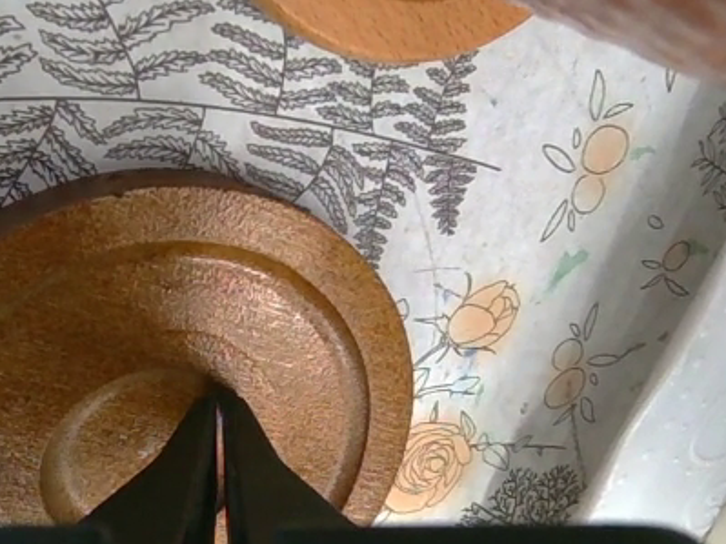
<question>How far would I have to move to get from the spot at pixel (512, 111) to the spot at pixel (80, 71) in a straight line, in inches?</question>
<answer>~3.4in.</answer>
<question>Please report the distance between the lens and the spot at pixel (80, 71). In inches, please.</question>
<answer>~4.6in.</answer>
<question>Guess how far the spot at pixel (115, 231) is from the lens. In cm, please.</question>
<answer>~12.0cm.</answer>
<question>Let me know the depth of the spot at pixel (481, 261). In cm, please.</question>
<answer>~17.4cm.</answer>
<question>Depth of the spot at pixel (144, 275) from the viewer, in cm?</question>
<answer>~12.5cm.</answer>
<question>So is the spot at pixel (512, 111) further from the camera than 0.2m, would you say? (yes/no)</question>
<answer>No.</answer>
